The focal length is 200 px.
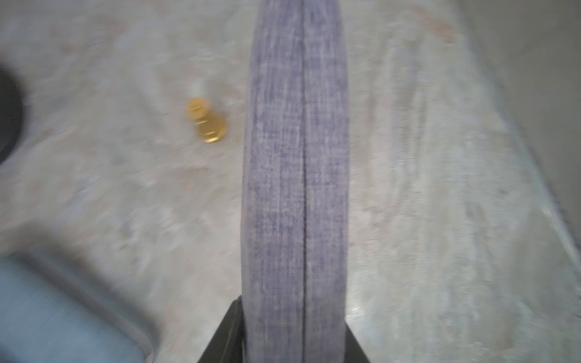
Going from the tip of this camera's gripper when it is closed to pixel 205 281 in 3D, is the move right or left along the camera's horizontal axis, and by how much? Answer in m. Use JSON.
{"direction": "left", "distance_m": 0.078}

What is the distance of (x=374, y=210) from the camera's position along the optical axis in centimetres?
21.7

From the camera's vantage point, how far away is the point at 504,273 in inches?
8.55

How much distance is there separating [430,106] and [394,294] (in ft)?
0.64

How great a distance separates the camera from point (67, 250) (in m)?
0.20

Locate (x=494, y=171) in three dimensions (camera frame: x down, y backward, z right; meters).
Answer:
(-0.020, -0.224, 0.235)

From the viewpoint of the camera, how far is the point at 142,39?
8.84 inches

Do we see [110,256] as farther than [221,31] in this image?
No

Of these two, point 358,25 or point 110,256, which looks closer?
point 110,256

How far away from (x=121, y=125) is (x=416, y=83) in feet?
1.06

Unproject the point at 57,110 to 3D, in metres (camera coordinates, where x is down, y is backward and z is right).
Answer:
(-0.081, -0.216, -0.239)

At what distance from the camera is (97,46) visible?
22.4cm

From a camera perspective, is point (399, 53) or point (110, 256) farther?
point (399, 53)

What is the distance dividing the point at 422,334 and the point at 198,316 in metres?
0.23

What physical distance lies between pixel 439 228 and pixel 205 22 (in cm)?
33.2

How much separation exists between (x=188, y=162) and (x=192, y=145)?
0.055ft

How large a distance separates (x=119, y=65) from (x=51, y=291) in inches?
8.54

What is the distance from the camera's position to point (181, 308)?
8.01 inches

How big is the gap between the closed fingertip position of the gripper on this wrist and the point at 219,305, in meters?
0.14

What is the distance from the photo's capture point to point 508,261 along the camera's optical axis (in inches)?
8.58

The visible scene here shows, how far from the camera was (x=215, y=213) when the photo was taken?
8.27 inches

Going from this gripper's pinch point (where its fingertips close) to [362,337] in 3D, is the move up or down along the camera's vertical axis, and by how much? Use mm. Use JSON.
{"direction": "down", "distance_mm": 90}

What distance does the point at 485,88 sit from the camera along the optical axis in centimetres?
23.2

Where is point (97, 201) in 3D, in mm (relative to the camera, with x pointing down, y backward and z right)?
(9, -207, -188)

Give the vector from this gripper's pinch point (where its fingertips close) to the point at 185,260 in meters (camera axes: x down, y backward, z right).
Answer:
(0.015, -0.111, -0.099)
